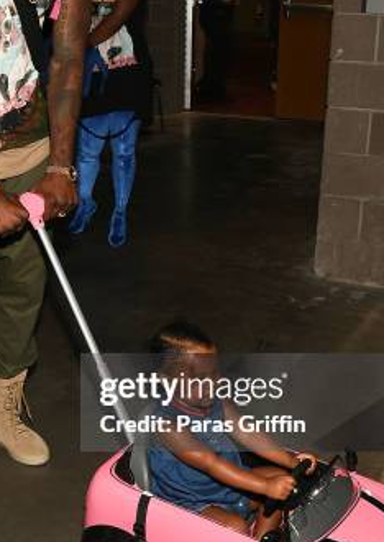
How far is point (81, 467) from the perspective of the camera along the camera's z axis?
121 inches

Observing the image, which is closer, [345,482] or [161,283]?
[345,482]

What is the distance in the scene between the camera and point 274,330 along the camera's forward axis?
4.15 m

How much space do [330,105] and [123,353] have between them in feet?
5.68

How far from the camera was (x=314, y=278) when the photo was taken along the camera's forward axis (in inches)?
191

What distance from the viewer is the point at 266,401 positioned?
11.8ft

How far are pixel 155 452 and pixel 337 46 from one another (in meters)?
2.80

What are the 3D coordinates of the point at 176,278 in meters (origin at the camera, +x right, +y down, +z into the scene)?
(-0.09, 0.04, 4.77)

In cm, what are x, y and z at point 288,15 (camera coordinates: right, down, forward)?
(98, -260, 890)

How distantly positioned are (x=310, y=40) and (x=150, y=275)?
4.91m

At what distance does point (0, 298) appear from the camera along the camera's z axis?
296cm

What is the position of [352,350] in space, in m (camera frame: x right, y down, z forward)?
(0.71, 0.35, 4.00)

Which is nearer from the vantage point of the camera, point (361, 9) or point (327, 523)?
point (327, 523)

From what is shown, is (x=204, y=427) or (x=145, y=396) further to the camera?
(x=145, y=396)

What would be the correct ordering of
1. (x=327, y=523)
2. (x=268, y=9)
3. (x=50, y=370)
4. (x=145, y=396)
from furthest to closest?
(x=268, y=9)
(x=50, y=370)
(x=145, y=396)
(x=327, y=523)

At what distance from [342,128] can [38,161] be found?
2.20 metres

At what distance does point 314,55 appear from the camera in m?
8.91

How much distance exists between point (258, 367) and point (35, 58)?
5.69 ft

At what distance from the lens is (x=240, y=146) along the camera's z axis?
797cm

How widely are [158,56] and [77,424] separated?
6.45m

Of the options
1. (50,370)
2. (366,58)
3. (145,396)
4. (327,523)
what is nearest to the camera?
(327,523)

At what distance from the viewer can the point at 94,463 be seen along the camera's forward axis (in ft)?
10.2

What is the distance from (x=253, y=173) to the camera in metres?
7.03
